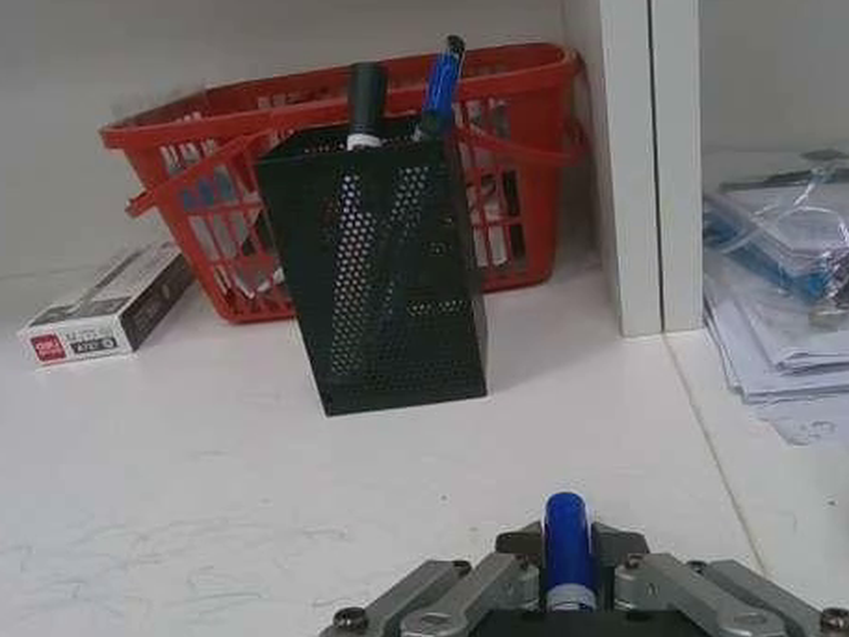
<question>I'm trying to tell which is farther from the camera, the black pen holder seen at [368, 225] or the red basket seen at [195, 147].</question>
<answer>The red basket.</answer>
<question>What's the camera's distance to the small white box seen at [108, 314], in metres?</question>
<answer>0.401 metres.</answer>
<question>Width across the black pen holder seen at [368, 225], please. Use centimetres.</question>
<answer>7.5 centimetres.</answer>
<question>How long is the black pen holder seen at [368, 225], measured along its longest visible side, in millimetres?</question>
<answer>107 millimetres.</answer>
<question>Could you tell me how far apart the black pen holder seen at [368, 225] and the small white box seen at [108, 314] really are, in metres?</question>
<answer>0.213 metres.</answer>
